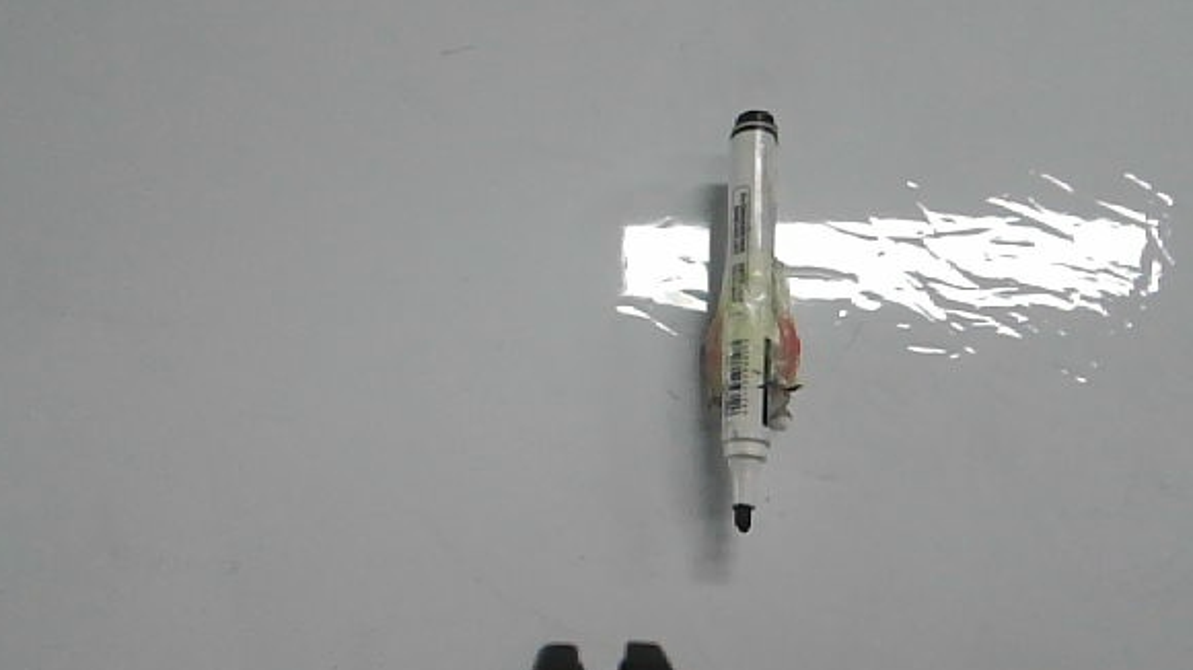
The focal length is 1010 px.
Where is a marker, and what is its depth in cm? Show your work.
Pixel: (753, 336)
Edge pixels: (753, 112), (753, 510)
Apparent span = 510 - 112 = 398 px
Real span ~ 12.8 cm
Distance from the camera = focal length * real span / apparent span = 1010 * 12.8 / 398 = 32.5 cm
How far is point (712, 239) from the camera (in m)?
0.34
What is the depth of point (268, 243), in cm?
33.2
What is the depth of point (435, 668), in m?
0.29
